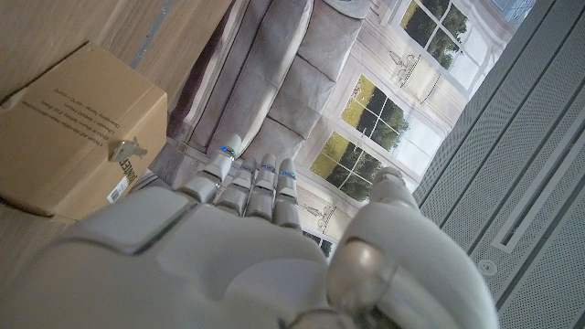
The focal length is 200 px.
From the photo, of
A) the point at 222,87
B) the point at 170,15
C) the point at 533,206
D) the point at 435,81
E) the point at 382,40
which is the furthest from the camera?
the point at 533,206

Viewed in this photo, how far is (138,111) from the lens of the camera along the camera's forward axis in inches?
8.78

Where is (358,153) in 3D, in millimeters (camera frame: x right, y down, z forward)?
(224, -57, 703)

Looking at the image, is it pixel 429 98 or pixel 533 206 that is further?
pixel 533 206

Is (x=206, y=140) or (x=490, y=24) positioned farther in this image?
(x=490, y=24)

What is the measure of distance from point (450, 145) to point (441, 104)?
992mm

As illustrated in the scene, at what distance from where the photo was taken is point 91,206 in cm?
22.3

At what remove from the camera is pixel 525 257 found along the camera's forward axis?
1002mm

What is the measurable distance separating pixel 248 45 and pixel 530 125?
168.7 cm

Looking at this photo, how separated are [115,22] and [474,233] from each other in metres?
1.651

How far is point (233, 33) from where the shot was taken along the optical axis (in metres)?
0.572

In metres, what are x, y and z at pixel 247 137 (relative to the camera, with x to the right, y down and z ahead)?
(-0.150, -0.099, 0.650)

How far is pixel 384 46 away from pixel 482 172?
3.823 feet

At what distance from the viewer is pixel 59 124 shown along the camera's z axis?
0.185 m

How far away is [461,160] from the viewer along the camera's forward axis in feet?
4.679

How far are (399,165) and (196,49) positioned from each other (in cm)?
73.8

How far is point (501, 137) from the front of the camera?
1308mm

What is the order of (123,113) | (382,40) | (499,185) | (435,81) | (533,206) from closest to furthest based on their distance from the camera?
(123,113) → (382,40) → (435,81) → (533,206) → (499,185)

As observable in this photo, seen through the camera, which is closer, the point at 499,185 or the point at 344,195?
the point at 344,195

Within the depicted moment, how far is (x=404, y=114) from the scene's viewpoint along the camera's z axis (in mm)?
738

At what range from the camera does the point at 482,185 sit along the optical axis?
4.137ft

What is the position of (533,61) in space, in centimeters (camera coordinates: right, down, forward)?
(163.1, -68.7, 138.5)

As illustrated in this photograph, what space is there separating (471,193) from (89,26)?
173.3cm
